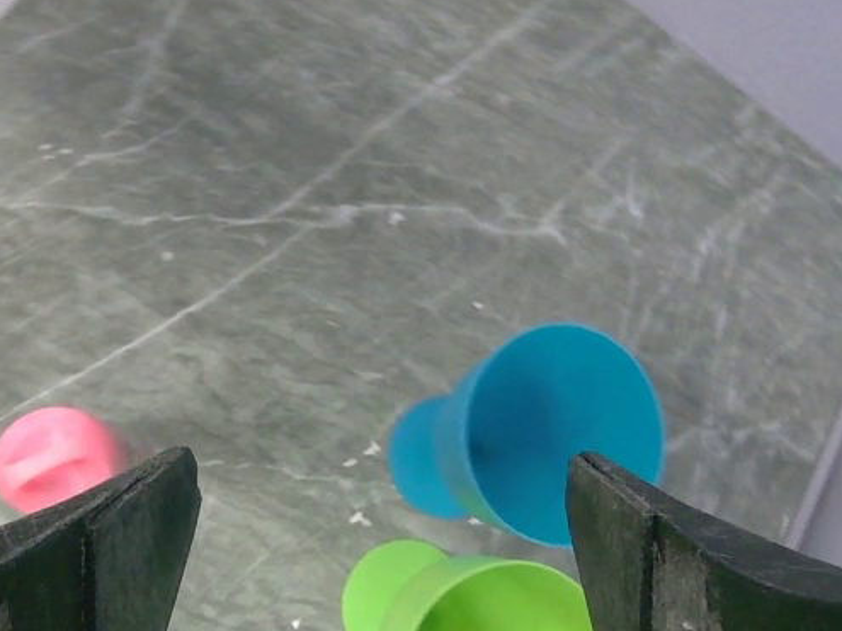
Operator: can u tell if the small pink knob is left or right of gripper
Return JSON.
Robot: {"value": "left"}
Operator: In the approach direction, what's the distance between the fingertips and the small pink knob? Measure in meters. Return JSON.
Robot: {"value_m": 0.050}
